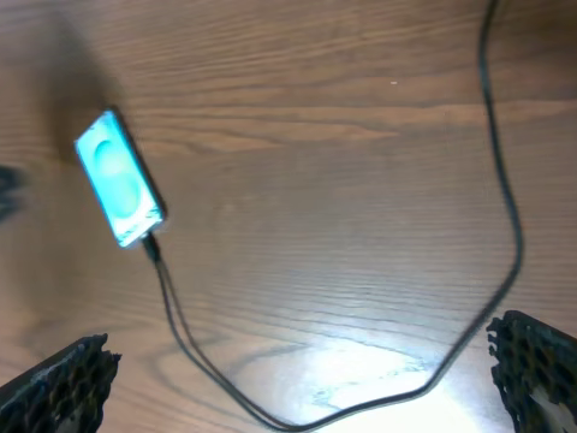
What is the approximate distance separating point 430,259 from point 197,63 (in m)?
0.292

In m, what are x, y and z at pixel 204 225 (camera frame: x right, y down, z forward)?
(-0.084, 0.009, 0.390)

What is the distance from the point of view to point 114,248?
1.433 ft

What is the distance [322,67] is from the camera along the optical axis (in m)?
0.343

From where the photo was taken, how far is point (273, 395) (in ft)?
1.182

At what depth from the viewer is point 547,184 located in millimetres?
278

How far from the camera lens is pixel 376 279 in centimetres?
32.4

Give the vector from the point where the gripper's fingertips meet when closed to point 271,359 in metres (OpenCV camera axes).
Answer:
(-0.015, 0.097, 0.266)

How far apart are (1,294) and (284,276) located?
16.31 inches

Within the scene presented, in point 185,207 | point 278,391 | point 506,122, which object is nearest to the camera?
point 506,122

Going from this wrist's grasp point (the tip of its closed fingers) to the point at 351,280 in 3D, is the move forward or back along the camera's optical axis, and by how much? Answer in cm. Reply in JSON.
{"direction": "forward", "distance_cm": 23.7}

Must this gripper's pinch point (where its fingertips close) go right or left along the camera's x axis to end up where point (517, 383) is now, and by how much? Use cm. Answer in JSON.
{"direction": "right", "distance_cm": 4.7}

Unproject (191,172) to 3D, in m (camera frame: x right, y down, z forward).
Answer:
(-0.098, -0.045, 0.397)

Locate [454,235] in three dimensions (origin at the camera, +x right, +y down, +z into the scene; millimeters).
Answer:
(128, 14, 301)

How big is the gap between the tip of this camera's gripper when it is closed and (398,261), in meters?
0.240

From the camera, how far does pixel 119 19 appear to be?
0.437m

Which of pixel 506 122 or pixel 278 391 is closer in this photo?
pixel 506 122

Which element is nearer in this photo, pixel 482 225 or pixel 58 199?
pixel 482 225

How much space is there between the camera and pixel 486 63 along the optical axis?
29.3 centimetres

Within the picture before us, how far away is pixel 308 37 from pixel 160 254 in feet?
0.853

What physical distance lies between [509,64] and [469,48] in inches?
1.23

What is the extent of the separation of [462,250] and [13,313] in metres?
0.544

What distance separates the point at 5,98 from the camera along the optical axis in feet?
1.690

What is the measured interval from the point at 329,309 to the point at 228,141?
0.185 meters

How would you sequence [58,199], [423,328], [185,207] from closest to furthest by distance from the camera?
[423,328] → [185,207] → [58,199]

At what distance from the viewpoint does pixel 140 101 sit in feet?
1.393

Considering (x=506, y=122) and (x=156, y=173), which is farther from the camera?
(x=156, y=173)
